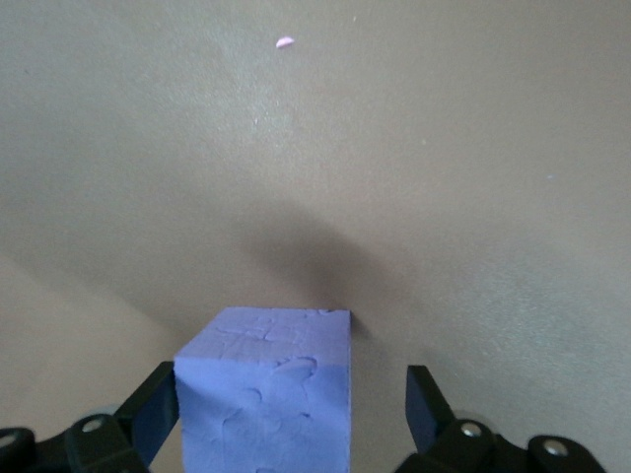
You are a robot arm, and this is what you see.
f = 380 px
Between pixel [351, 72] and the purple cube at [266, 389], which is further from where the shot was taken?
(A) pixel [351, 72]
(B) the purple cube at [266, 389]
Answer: (A) pixel [351, 72]
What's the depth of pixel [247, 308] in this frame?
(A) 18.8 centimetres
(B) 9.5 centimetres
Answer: (A) 18.8 centimetres
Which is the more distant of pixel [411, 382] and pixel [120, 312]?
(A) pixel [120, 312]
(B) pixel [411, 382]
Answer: (A) pixel [120, 312]
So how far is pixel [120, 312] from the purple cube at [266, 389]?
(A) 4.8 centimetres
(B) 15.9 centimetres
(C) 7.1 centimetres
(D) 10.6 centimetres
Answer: (D) 10.6 centimetres
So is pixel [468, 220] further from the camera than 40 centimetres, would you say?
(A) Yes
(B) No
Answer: (B) No
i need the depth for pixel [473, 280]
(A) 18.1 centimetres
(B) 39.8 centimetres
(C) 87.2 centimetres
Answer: (A) 18.1 centimetres
